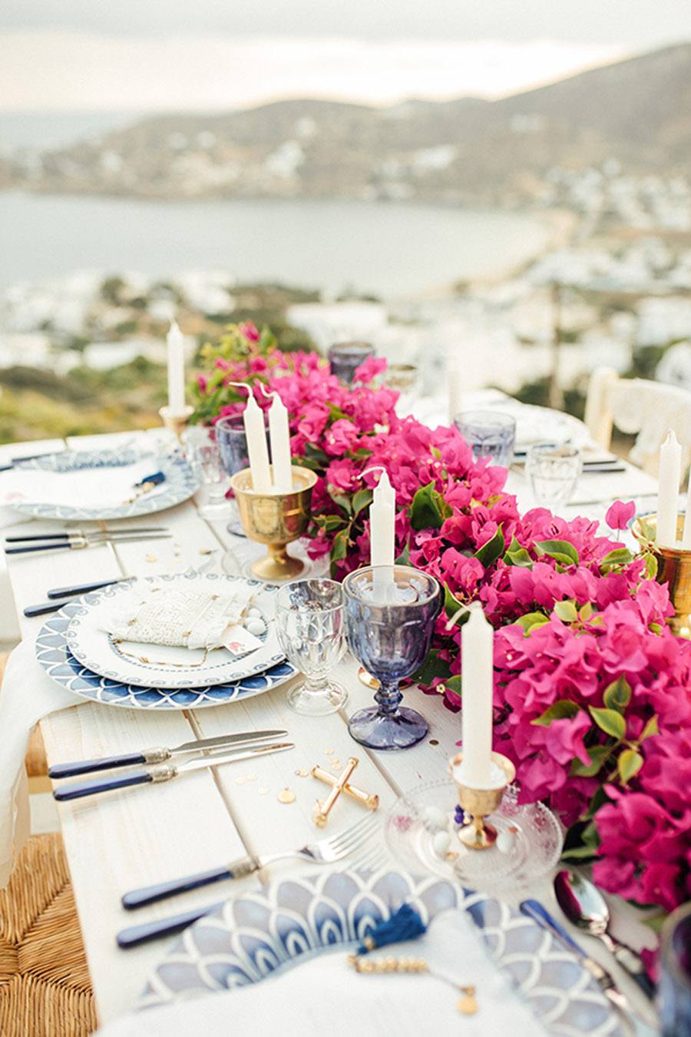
how far is it the white charger plate at (163, 655) to the silver knife at (166, 770) Approx. 0.19 m.
How far is pixel (567, 780) away from the blue patterned dinner plate at (138, 693)? Approx. 0.43 m.
Looking at this photo, what's the depth of the blue glass goblet at (391, 646)? Approx. 1.31 m.
